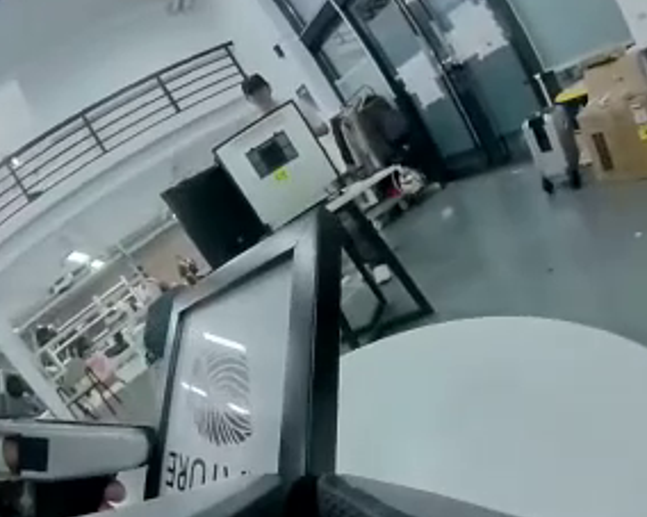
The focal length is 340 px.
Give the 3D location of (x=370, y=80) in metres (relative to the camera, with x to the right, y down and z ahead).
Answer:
(0.624, -2.335, 4.409)

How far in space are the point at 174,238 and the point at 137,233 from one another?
567 mm

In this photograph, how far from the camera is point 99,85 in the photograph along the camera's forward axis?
4623 millimetres

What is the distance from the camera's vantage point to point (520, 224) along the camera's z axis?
2.29 m

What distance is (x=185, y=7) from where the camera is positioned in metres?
5.31

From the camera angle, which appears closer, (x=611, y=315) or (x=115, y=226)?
(x=611, y=315)

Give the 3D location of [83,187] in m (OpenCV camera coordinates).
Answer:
(-3.401, -1.105, 4.356)

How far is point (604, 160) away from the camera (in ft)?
6.62

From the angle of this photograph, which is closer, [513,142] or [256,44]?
[513,142]

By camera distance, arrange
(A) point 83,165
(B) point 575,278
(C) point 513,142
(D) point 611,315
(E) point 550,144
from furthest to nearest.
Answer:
1. (A) point 83,165
2. (C) point 513,142
3. (E) point 550,144
4. (B) point 575,278
5. (D) point 611,315

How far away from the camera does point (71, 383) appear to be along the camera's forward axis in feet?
12.29

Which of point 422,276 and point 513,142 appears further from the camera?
point 513,142

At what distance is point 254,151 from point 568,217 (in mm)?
1910

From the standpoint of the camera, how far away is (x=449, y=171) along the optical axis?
14.505ft

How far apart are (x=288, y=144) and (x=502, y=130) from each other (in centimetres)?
308.1

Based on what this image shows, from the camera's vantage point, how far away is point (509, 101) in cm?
335.2

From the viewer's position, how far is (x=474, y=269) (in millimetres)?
2106

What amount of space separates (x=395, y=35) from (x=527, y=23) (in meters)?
1.53

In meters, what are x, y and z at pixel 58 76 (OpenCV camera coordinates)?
(-3.945, -2.932, 4.272)

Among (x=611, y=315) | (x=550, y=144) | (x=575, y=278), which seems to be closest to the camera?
(x=611, y=315)

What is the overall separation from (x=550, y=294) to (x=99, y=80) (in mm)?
6250

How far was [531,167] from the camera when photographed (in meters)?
3.17

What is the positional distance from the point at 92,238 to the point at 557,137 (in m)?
5.57
